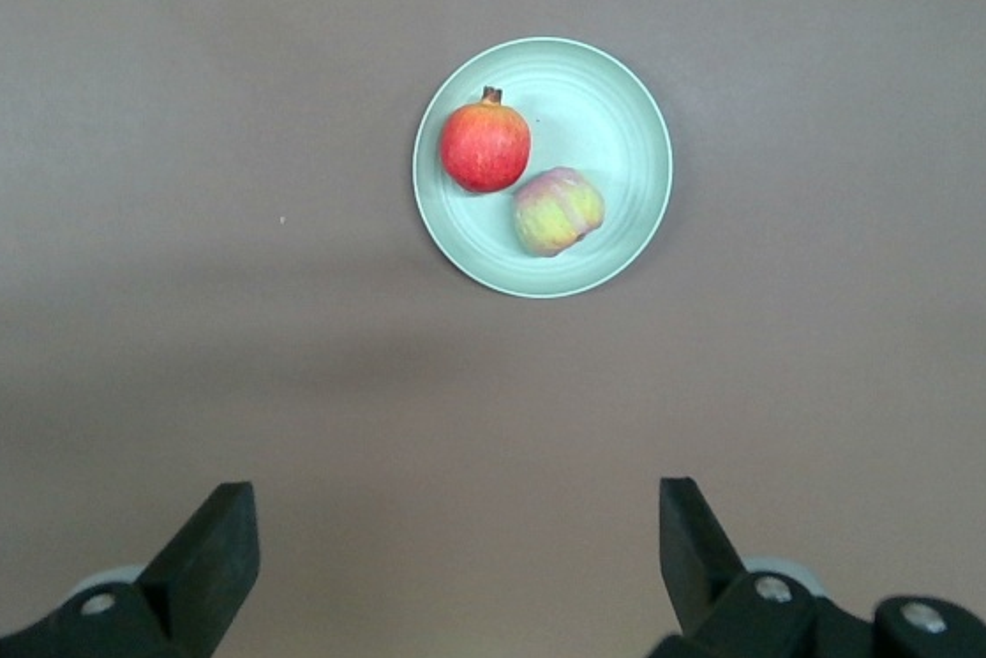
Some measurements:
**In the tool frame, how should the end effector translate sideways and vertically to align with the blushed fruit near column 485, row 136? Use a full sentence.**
The alignment correction needed for the blushed fruit near column 485, row 136 in the tool frame is 1 millimeter to the right and 101 millimeters up.

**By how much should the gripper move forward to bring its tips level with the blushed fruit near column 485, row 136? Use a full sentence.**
The remaining forward travel before the fingers are even with the blushed fruit near column 485, row 136 is 394 millimeters.

